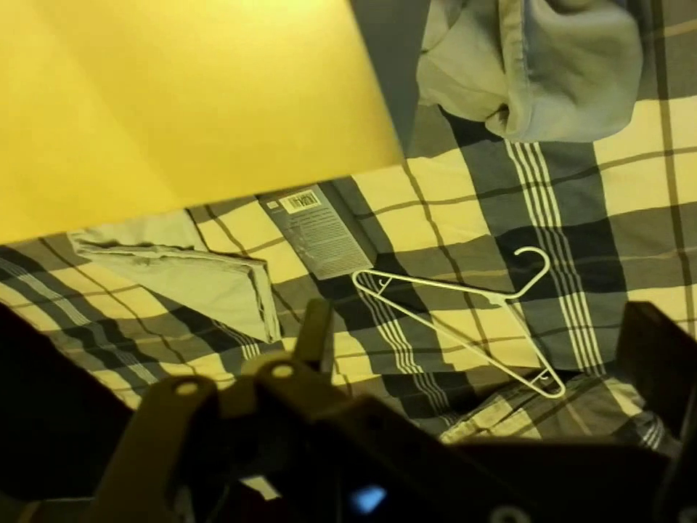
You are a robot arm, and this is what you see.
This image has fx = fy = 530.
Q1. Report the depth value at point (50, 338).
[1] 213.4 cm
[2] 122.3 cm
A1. 2

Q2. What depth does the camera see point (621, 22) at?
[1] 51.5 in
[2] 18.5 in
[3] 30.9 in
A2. 2

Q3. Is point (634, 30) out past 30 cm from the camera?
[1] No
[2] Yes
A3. 2

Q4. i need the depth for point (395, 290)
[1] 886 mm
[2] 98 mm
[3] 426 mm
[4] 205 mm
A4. 1

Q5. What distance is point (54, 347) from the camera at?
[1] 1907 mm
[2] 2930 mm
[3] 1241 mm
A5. 3

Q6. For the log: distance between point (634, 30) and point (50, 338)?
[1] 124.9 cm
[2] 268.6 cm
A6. 1

